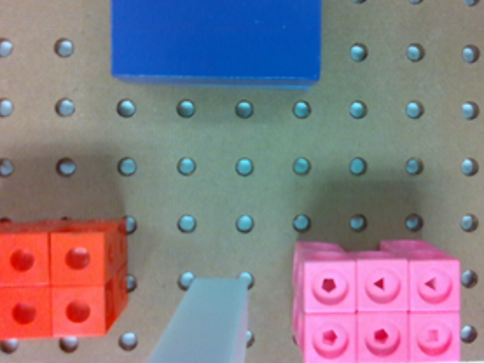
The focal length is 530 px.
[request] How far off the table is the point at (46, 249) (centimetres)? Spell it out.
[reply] four centimetres
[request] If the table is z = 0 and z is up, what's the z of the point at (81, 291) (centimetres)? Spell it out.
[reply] four centimetres
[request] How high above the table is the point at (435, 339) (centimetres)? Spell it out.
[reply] four centimetres
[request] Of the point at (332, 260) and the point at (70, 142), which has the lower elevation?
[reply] the point at (70, 142)
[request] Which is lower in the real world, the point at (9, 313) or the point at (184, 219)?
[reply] the point at (184, 219)
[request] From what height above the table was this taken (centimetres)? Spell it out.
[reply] twenty-four centimetres
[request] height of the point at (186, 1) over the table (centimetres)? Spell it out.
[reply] three centimetres
